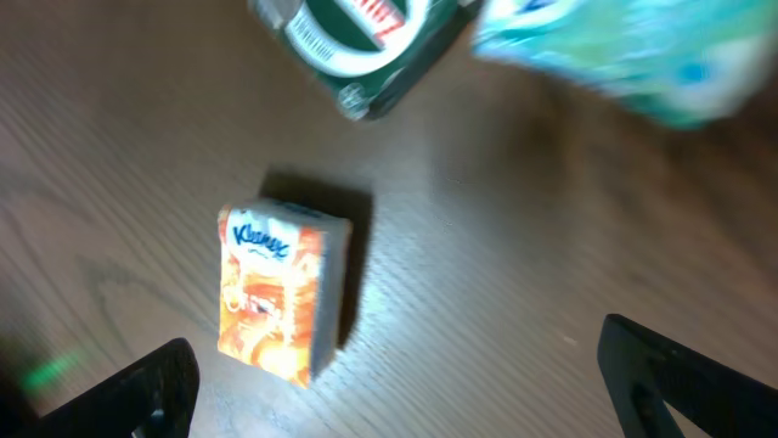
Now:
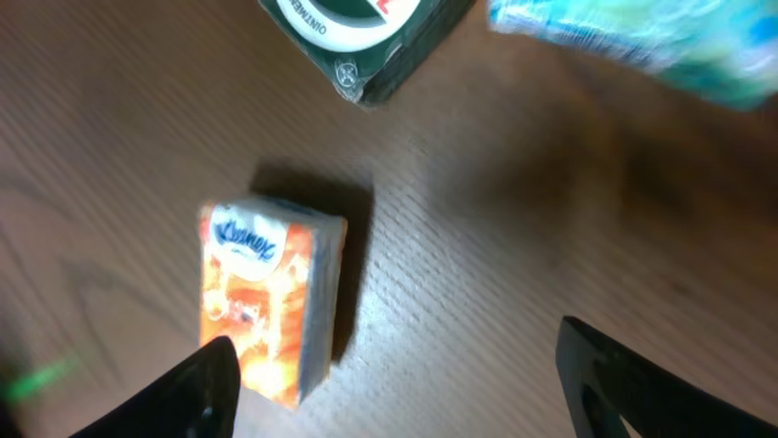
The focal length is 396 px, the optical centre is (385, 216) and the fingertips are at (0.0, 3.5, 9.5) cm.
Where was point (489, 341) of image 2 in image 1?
[477, 326]
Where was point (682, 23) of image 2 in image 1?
[628, 63]
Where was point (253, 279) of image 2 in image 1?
[269, 275]
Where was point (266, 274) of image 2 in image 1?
[281, 270]
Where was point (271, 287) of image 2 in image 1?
[285, 282]
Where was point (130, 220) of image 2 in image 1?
[147, 222]
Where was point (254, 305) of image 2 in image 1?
[270, 298]
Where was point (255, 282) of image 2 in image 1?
[271, 278]
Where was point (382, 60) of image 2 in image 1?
[382, 83]
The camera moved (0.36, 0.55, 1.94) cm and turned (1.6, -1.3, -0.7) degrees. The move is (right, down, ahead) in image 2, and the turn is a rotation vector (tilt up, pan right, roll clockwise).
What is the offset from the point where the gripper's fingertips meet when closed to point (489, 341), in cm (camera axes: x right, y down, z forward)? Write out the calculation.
Same point in image 1: (477, 326)
Lens distortion: small
Without the rotation = (477, 326) rotated by (-1.6, 1.3, 0.7) degrees = (486, 340)
Parallax in x = 486 - 489 = -3 px, too small to triangulate
Depth ~ 15.0 cm
Right of the camera = (x - centre x) * depth / focal length = (489 - 385) * 15.0 / 396 = 3.9 cm
Down from the camera = (y - centre y) * depth / focal length = (341 - 216) * 15.0 / 396 = 4.7 cm
Offset = (right, down, depth) - fingertips = (3.9, 4.7, 15.0) - (0.0, 3.5, 9.5) = (3.9, 1.2, 5.5) cm
Between the fingers? no
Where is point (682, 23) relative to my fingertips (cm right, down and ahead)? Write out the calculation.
Same point in image 1: (628, 63)
Lens distortion: small
Without the rotation = (628, 63) rotated by (-1.6, 1.3, 0.7) degrees = (640, 77)
Parallax in y = 77 - 23 = 54 px
Pixels from centre = 77 - 216 = -139 px
Depth = (focal length * move down - pixels from centre * move ahead) / parallax = (396 * 0.55 - (-139) * 1.94) / 54 = (217.8 - (-269.66)) / 54 = 487.46 / 54 = 9.0 cm
Right of the camera ~ 6.9 cm
Down from the camera ~ -4.5 cm
Offset = (right, down, depth) - fingertips = (6.9, -4.5, 9.0) - (0.0, 3.5, 9.5) = (6.9, -8.0, -0.5) cm
Between the fingers? no
